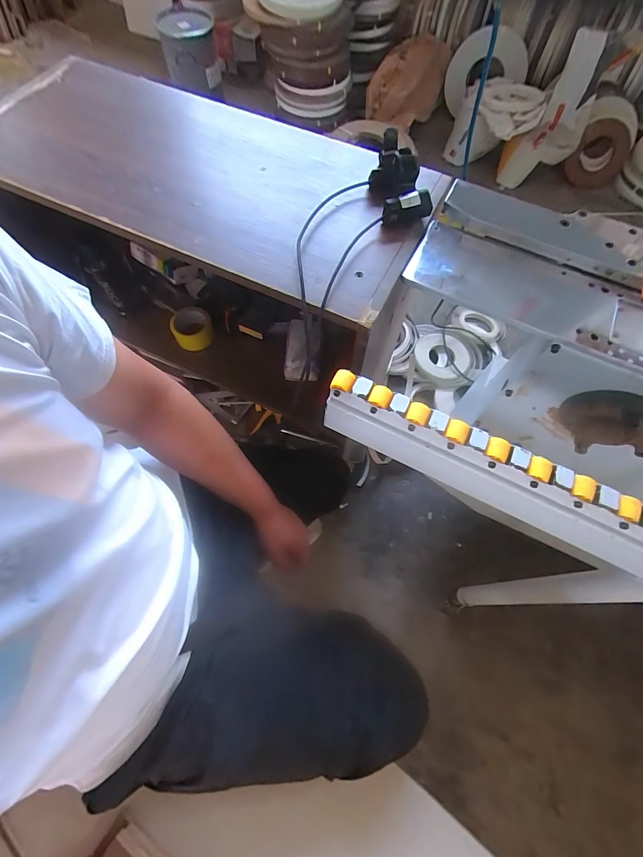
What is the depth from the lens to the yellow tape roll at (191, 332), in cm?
94.4
